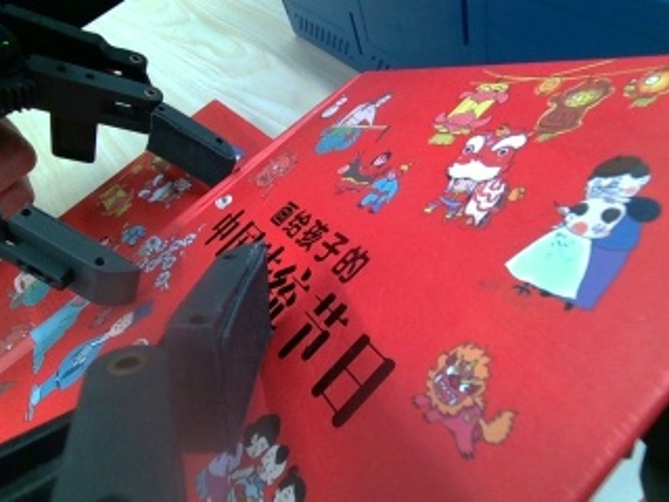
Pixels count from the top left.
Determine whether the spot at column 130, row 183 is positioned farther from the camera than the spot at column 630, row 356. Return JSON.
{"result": true}
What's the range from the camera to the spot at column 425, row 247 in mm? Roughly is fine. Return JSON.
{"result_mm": 92}
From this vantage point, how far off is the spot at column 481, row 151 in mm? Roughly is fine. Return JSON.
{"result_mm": 103}
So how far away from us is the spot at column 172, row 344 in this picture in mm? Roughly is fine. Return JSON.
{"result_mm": 69}
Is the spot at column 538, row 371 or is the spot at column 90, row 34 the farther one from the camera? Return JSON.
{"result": "spot at column 90, row 34"}
